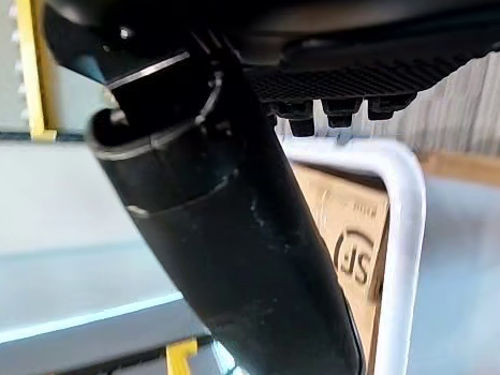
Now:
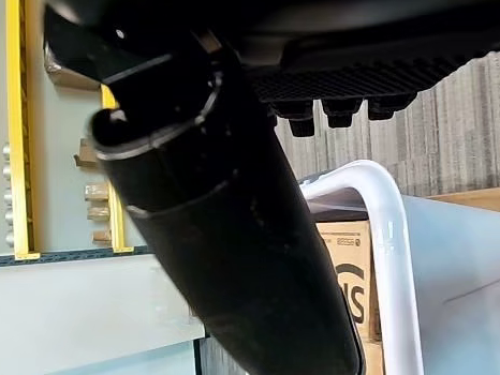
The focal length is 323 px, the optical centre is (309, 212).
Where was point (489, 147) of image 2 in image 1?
out of view
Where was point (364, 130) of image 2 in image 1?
hidden
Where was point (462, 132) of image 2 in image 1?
out of view
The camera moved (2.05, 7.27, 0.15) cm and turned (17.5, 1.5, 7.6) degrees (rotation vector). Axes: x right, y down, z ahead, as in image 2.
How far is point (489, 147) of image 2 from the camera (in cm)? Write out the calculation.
Same point in image 1: out of view, so can't triangulate
Estimated depth ≈ 64.2 cm
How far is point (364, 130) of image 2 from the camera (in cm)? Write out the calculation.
Same point in image 1: hidden, so can't triangulate
Estimated depth ≈ 93.8 cm
